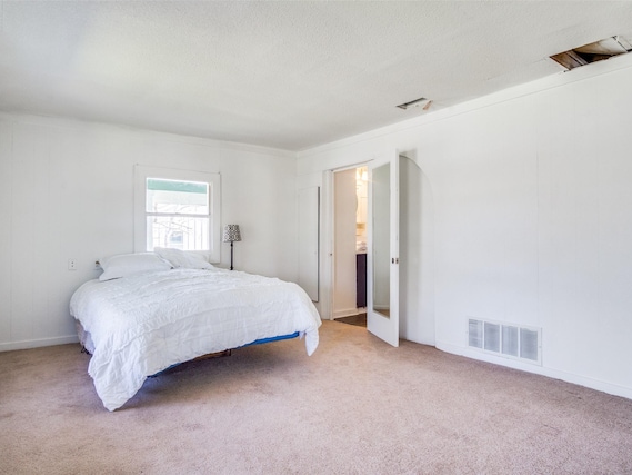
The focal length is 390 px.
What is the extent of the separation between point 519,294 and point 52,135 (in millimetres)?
4724

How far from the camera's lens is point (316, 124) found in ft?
14.1

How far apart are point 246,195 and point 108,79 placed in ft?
7.96

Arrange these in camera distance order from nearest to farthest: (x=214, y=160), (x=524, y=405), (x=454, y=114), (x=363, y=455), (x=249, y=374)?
(x=363, y=455), (x=524, y=405), (x=249, y=374), (x=454, y=114), (x=214, y=160)

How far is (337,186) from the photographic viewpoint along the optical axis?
539cm

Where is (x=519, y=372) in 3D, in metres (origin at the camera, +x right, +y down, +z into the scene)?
(1.64, 1.09, 3.22)

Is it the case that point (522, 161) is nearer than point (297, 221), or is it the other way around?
point (522, 161)

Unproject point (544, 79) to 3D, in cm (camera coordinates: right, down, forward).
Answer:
(178, -122, 309)

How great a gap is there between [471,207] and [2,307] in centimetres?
459

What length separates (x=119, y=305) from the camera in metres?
2.78

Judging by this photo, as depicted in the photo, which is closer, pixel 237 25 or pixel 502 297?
pixel 237 25

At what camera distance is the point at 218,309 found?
288cm

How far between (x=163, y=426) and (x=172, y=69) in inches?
94.9

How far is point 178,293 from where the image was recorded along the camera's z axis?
2.93 meters

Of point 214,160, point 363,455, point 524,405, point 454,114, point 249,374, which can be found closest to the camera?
point 363,455

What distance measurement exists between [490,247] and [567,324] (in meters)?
0.83

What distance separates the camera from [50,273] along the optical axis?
402cm

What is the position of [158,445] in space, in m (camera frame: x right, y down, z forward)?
(-0.84, 1.11, 2.09)

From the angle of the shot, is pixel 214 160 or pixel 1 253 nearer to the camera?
pixel 1 253

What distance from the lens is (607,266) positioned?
2816mm

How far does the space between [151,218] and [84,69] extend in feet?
6.65

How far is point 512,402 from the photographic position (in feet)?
8.72

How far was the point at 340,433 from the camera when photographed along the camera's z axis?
223 cm
